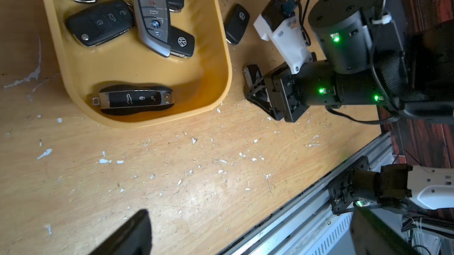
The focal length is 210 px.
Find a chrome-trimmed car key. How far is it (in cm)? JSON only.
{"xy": [149, 1], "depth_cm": 25.1}
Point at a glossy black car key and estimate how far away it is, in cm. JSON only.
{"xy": [121, 99], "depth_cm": 23.0}
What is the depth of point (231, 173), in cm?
33.1
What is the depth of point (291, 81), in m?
0.292
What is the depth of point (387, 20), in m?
0.181
